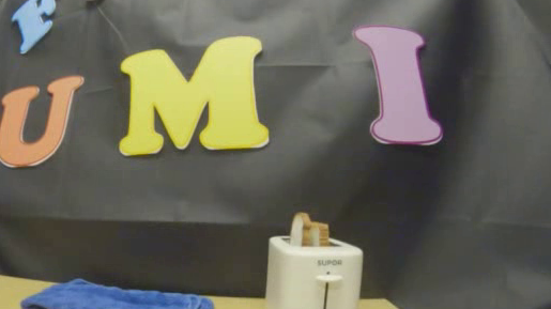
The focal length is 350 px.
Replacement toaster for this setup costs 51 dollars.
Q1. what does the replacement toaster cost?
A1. 51 dollars

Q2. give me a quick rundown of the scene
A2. A toaster with bread sticking out of the top sits on a table, with a cloth lying off to its left. Behind them is a dark backdrop with large colorful letters on it.

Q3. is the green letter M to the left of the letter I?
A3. Yes, but the M is yellow, not green.

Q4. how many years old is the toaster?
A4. Can't tell from a photo.

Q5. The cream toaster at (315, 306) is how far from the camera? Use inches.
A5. Approx. 17 inches

